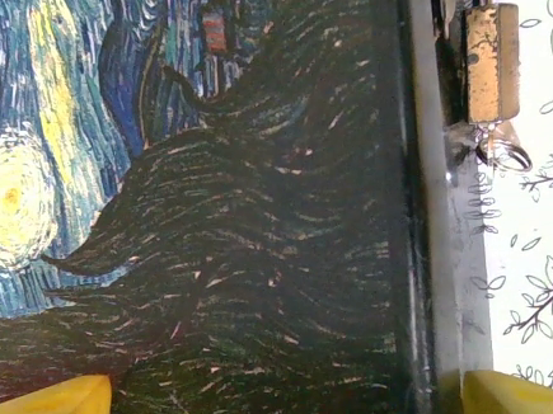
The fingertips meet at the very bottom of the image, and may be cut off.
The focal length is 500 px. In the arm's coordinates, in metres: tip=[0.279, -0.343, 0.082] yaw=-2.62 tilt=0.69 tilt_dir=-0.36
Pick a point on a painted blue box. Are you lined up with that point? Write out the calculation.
Painted blue box: at (122, 168)
Going straight down, the gripper lands at: (288, 400)
Offset right in the picture ≈ -0.027 m
Offset up in the picture ≈ 0.045 m
Picture right, in the arm's axes = (cos(yaw), sin(yaw)) = (cos(-2.62), sin(-2.62)) = (-0.867, -0.498)
Picture up, in the arm's axes = (-sin(yaw), cos(yaw)) = (0.498, -0.867)
Move = offset right · picture right + offset up · picture up = -0.027 · (-0.867, -0.498) + 0.045 · (0.498, -0.867) = (0.046, -0.026) m
Goal = tip + move = (0.279, -0.343) + (0.046, -0.026) = (0.325, -0.369) m
Length of the move = √(0.046² + (-0.026)²) = 0.053 m
Lined up (within 0.02 m)? 0.053 ≥ 0.02, so no
